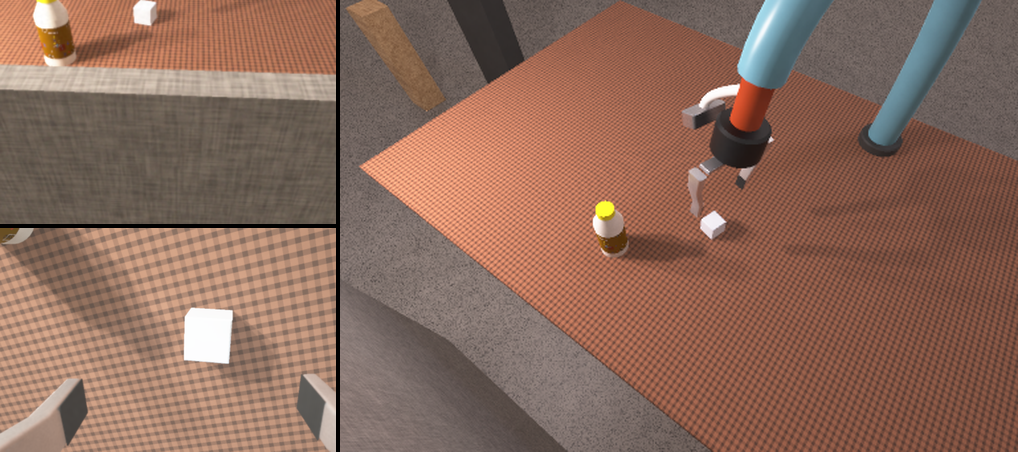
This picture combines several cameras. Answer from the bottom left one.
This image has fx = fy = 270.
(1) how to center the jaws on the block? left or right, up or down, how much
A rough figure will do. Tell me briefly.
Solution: Move 0.01m right and 0.01m up.
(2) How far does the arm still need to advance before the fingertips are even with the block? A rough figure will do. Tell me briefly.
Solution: Around 0.07m to go.
